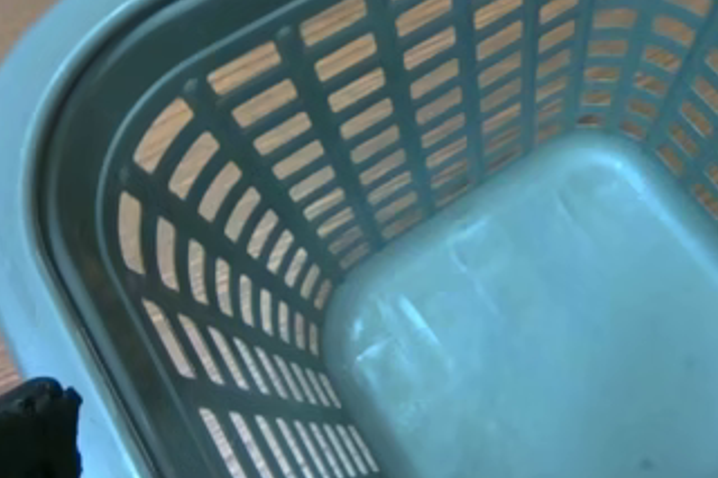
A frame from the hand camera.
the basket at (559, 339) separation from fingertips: 12.7 inches
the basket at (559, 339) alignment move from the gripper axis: right: 2.1 inches / down: 7.5 inches
